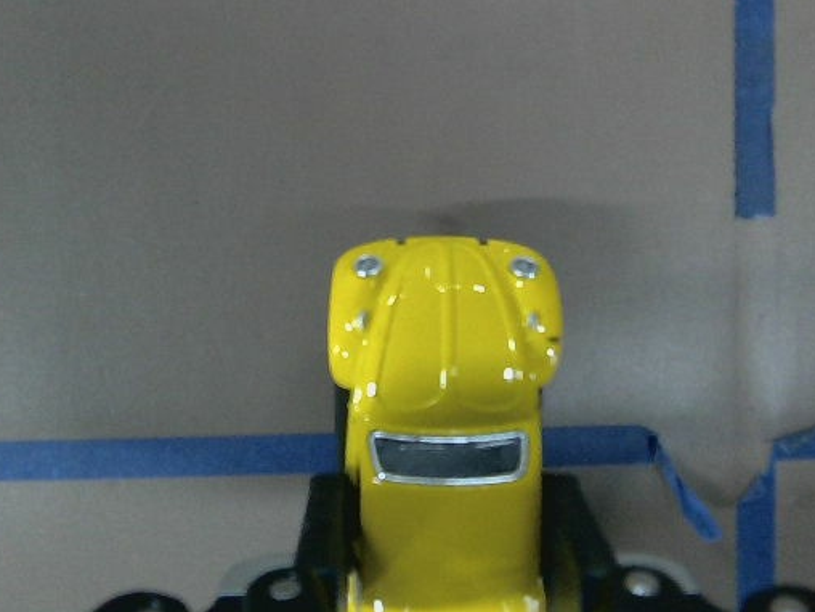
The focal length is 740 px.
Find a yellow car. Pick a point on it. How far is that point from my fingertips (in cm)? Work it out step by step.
Where the fingertips would meet: pixel (449, 512), depth ≈ 16.0 cm
Yellow car: pixel (443, 323), depth ≈ 14.7 cm
Ahead = object depth - fingertip depth = 14.7 - 16.0 = -1.3 cm
Right of the fingertips ≈ -0.2 cm
Down from the fingertips ≈ -4.2 cm
Total distance = √(ahead² + right² + down²) = √((-1.3)² + (-0.2)² + (-4.2)²) = 4.4 cm
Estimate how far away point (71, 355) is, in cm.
18.8
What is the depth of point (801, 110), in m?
0.189
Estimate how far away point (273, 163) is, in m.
0.187
